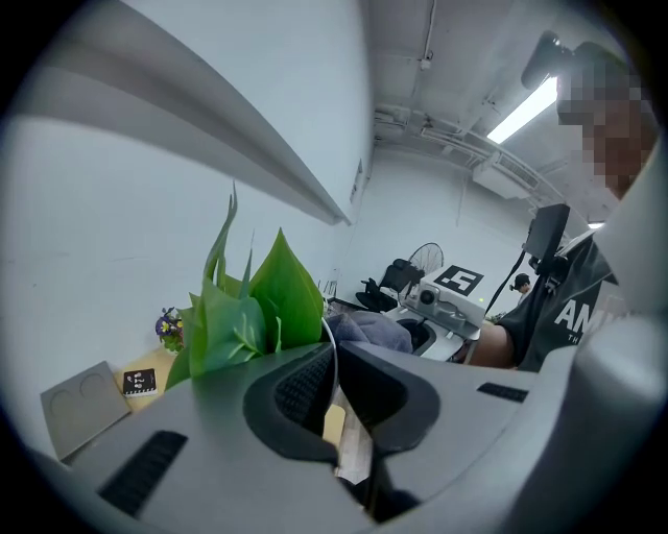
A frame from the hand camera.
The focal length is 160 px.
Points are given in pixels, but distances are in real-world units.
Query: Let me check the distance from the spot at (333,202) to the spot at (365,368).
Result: Straight line: 1.36 m.
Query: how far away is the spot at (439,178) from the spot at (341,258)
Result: Approximately 2.34 m.
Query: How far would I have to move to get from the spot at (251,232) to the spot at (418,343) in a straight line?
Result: Best guess: 0.74 m.
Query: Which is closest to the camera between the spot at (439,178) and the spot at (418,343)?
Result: The spot at (418,343) is nearer the lens.
